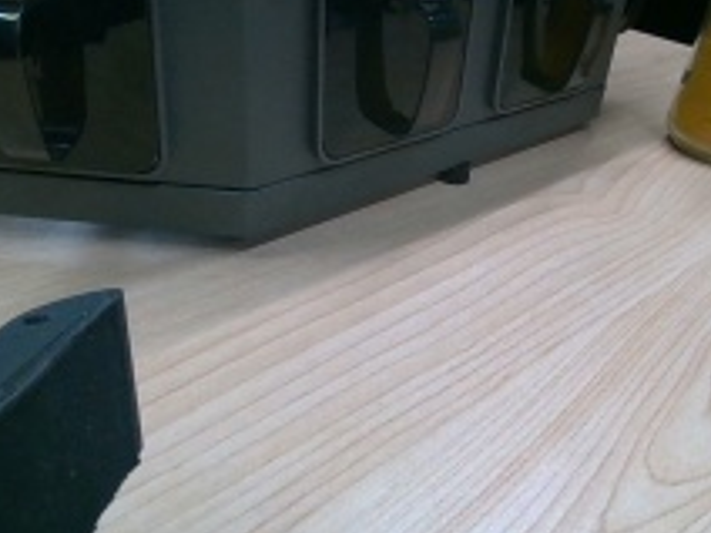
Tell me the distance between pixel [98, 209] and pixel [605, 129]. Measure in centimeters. 32 centimeters
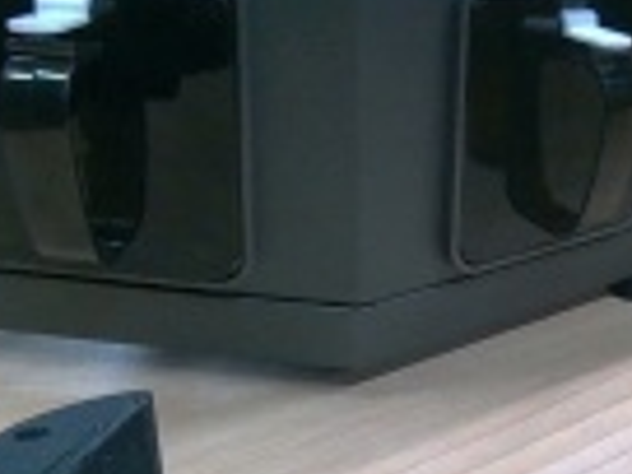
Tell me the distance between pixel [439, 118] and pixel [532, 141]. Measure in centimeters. 3 centimeters
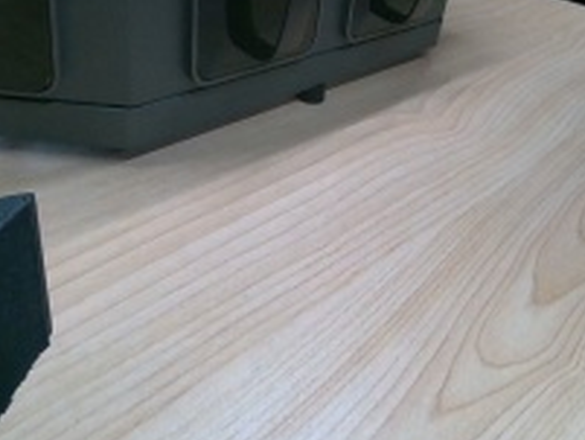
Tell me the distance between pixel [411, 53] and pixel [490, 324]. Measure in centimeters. 26 centimeters
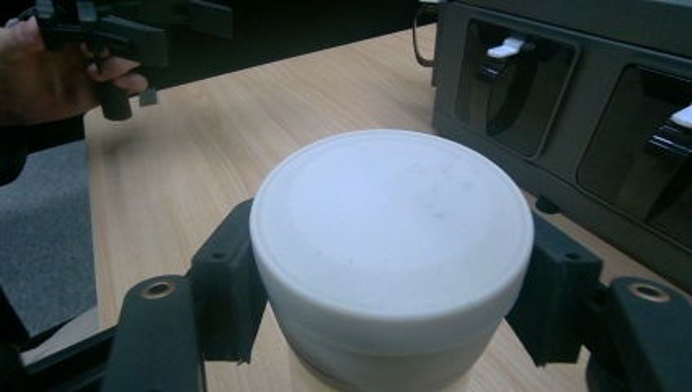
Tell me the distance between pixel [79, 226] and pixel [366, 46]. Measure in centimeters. 110 centimeters
